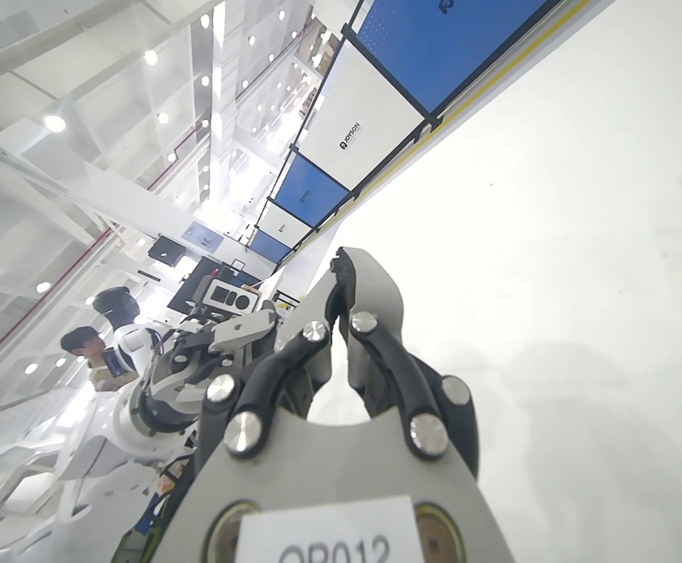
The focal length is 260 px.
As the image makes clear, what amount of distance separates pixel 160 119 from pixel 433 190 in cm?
756.7

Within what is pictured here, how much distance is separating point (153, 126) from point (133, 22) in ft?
5.895

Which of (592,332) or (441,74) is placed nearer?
(592,332)

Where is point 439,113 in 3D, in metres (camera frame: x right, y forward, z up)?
(0.878, 2.237, 1.443)

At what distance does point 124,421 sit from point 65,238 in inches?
299.65

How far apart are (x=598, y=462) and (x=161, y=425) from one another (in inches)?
13.27

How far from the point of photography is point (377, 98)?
2280 millimetres

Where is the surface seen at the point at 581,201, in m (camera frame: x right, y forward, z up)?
(0.195, 0.200, 0.055)

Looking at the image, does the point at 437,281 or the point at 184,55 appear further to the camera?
the point at 184,55

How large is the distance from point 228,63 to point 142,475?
8039 mm

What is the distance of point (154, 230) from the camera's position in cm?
511.2

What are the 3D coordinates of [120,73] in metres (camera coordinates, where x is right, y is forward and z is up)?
(-4.311, 4.512, 3.724)

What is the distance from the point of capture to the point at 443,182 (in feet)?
1.319

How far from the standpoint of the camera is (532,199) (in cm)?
24.1

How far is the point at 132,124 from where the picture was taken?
5093mm

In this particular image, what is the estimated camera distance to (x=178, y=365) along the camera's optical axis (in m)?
0.201

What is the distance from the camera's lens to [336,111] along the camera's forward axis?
250.7 cm

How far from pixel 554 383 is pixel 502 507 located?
0.080m

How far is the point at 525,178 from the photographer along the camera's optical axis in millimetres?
262

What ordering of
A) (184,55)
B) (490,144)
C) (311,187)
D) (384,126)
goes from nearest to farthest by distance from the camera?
(490,144) < (384,126) < (311,187) < (184,55)

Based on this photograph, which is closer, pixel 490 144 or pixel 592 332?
pixel 592 332

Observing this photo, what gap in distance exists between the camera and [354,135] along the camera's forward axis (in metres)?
2.687

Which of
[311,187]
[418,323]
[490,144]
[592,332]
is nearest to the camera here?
[592,332]
